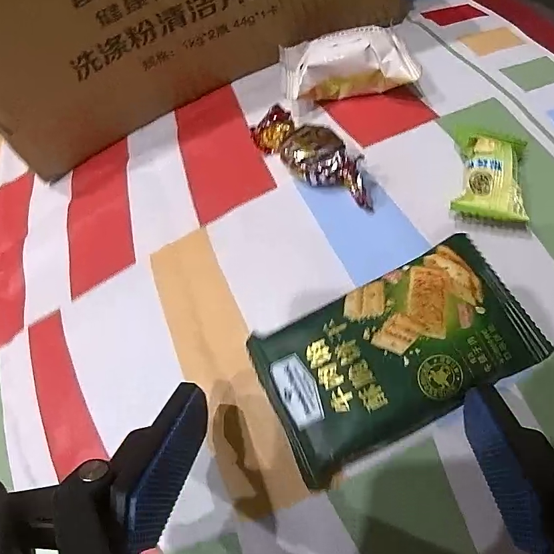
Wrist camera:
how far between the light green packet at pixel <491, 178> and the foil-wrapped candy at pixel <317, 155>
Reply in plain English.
Roughly 0.066 metres in a straight line.
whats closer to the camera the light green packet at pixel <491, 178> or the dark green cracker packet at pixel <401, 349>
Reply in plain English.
the dark green cracker packet
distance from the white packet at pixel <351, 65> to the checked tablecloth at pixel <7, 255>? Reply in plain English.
About 0.204 metres, straight-line.
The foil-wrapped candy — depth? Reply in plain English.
It's about 0.151 metres away.
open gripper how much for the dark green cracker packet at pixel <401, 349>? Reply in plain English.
It measures about 0.048 metres.
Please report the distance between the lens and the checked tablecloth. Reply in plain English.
Depth: 0.172 metres.
